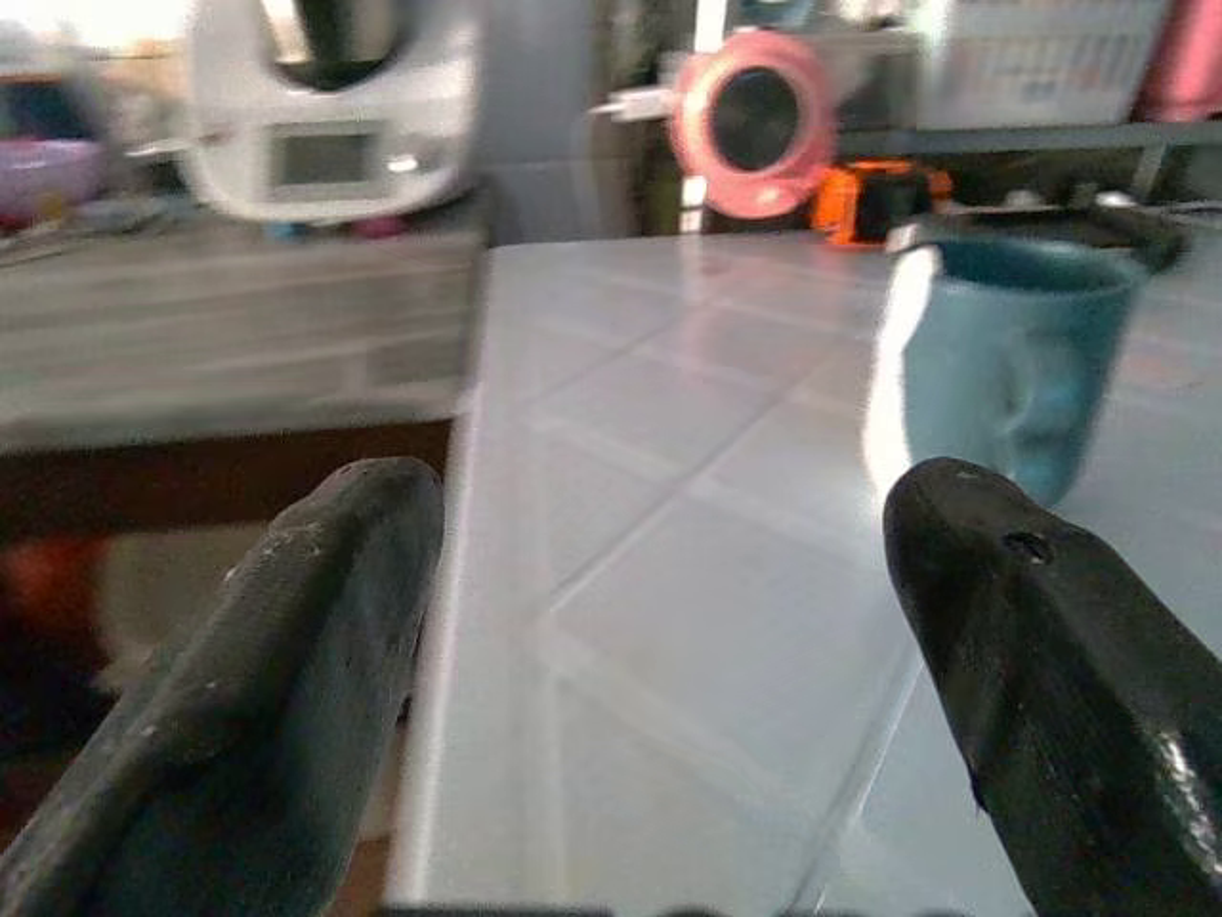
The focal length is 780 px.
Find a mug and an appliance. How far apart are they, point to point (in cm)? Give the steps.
Mug: at (1011, 356), depth: about 23.6 cm
Appliance: at (335, 115), depth: about 73.9 cm
Difference in the image plane: about 49.2 cm
Depth difference = 73.9 - 23.6 = 50.3 cm
Total distance = sqrt(difference in the image plane^2 + depth difference^2) = sqrt(49.2^2 + 50.3^2) = 70.4 cm
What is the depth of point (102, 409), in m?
0.40
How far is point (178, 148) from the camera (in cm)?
85.4
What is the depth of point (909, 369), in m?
0.26
